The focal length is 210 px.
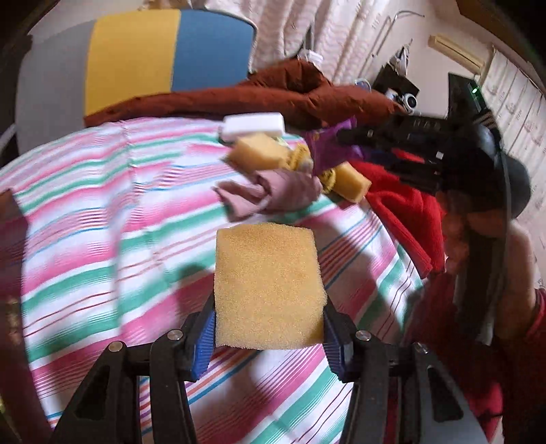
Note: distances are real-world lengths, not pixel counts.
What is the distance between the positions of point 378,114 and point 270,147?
28.0cm

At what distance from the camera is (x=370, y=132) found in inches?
5.78

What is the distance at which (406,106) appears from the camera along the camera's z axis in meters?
1.532

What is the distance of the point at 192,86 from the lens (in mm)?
667

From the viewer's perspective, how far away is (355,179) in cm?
27.0

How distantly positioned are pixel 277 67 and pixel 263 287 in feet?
1.768

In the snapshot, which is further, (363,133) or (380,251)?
(380,251)

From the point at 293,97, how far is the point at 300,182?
25.3cm

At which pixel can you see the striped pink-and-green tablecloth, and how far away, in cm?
(102, 218), 16.0 cm

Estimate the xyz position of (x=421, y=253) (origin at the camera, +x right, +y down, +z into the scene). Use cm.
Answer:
(21.1, 2.1, 23.2)

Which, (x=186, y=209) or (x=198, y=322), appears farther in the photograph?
(x=186, y=209)

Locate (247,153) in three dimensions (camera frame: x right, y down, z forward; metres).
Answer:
(-0.026, -0.107, 0.248)

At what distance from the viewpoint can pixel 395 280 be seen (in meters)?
0.211

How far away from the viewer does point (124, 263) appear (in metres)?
0.136

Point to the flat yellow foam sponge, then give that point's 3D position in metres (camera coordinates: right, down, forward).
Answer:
[268,290], at (0.000, 0.024, 0.095)

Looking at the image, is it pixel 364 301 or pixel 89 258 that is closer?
pixel 89 258

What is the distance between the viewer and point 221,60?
64.5cm

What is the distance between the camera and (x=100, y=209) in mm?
165

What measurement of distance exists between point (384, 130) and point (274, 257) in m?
0.130
